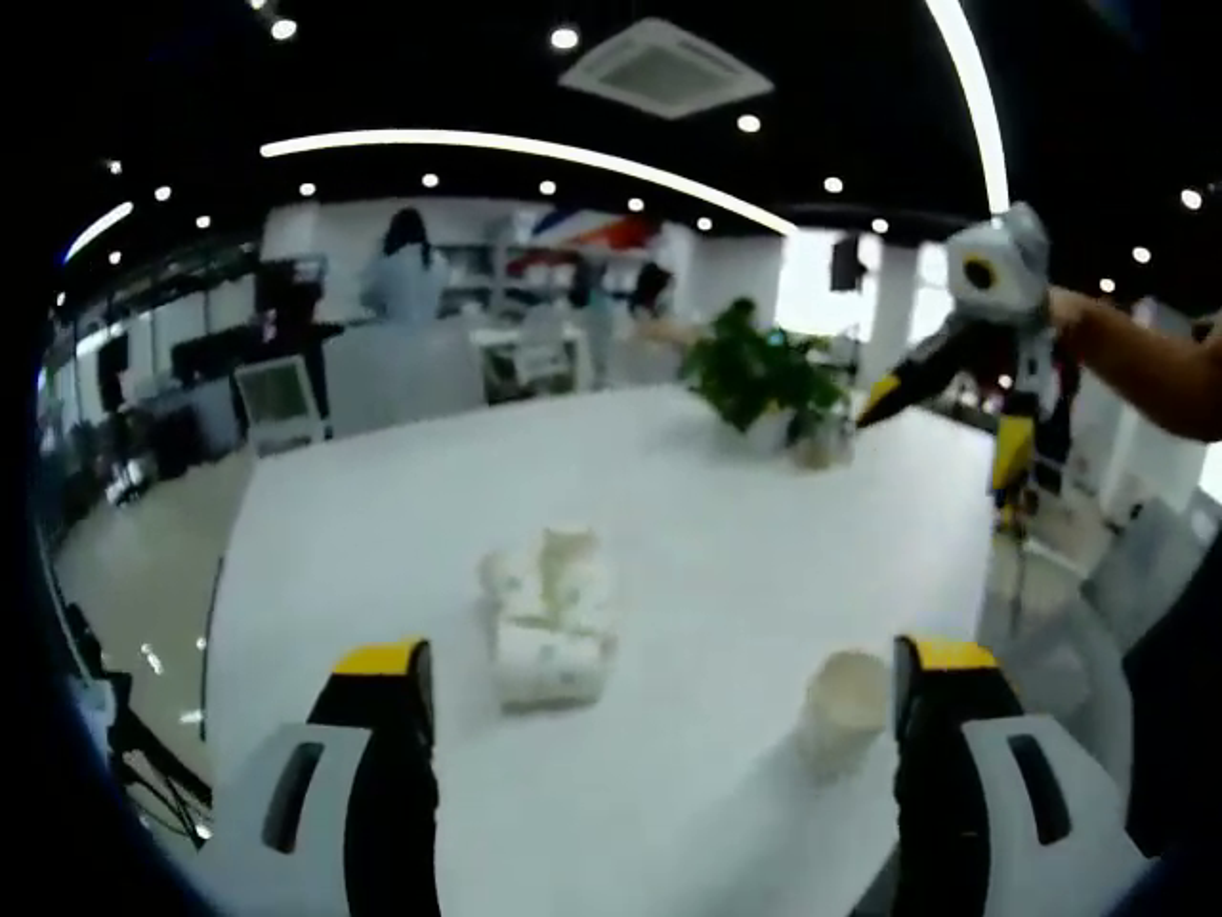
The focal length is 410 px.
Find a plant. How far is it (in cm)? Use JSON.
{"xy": [749, 373], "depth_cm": 76.0}
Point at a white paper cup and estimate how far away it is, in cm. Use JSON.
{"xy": [850, 707], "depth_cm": 23.4}
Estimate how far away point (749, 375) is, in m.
0.764
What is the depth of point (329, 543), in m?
0.444
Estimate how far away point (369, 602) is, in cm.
36.8
